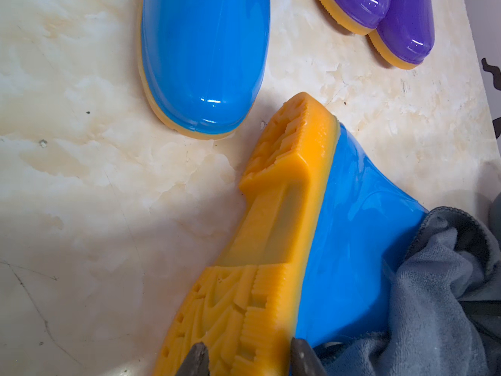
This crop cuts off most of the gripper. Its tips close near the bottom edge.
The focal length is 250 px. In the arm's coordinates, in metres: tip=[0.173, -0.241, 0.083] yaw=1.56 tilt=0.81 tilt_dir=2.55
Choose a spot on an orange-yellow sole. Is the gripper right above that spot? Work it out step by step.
Orange-yellow sole: pixel (238, 311)
Where the gripper would land: (244, 358)
Offset right in the image ~ 0.003 m
Offset up in the image ~ 0.014 m
Image right, in the arm's axes = (cos(yaw), sin(yaw)) = (cos(1.56), sin(1.56)) = (0.011, 1.000)
Image up, in the arm's axes = (-sin(yaw), cos(yaw)) = (-1.000, 0.011)
Move = offset right * image right + offset up * image up = 0.003 * (0.011, 1.000) + 0.014 * (-1.000, 0.011) = (-0.014, 0.003) m
Target = tip + move = (0.173, -0.241) + (-0.014, 0.003) = (0.159, -0.238) m
Distance to move = sqrt((-0.014)**2 + 0.003**2) = 0.014 m
Lined up (within 0.02 m)? 0.014 < 0.02, so yes
